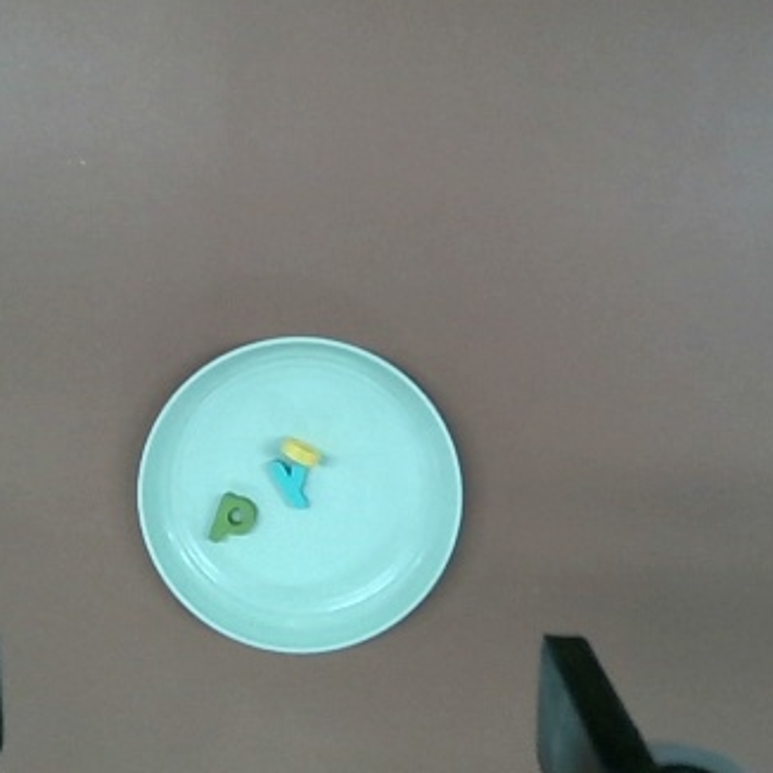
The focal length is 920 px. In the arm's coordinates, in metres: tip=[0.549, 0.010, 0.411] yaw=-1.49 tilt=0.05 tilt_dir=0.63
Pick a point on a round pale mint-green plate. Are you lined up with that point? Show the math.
Round pale mint-green plate: at (337, 579)
Spot straight below the gripper: (331, 371)
Gap right in the picture ≈ 0.002 m
Gap up in the picture ≈ -0.136 m
Picture right, in the arm's axes = (cos(yaw), sin(yaw)) = (cos(-1.49), sin(-1.49)) = (0.081, -0.997)
Picture up, in the arm's axes = (-sin(yaw), cos(yaw)) = (0.997, 0.081)
Move = gap right * picture right + gap up * picture up = 0.002 * (0.081, -0.997) + (-0.136) * (0.997, 0.081) = (-0.135, -0.013) m
Target = tip + move = (0.549, 0.010) + (-0.135, -0.013) = (0.414, -0.003) m
Length of the move = sqrt((-0.135)^2 + (-0.013)^2) = 0.136 m
Lined up (within 0.02 m)? 0.136 >= 0.02, so no
